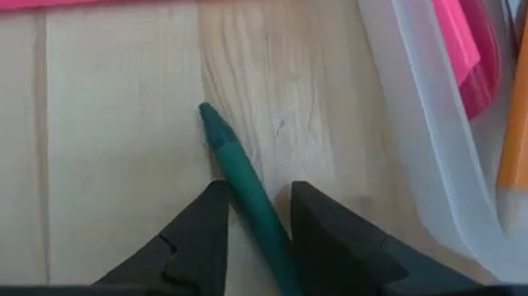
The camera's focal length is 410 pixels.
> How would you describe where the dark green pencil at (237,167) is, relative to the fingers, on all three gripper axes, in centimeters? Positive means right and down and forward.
-0.6, -1.3, -0.8
